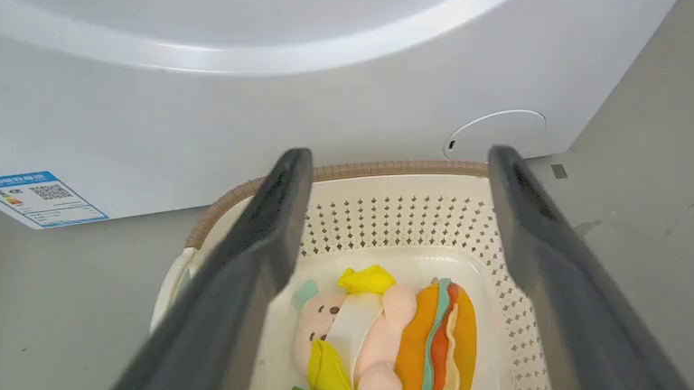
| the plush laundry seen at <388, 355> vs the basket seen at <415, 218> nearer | the plush laundry |
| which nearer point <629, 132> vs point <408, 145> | point <408, 145> |
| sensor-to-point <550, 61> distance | 34.9 centimeters |
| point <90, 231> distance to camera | 54.7 centimeters |
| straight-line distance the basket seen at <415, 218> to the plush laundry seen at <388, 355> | 13.1 centimeters |
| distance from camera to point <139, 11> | 29.3 centimeters |
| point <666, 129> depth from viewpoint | 55.6 centimeters |
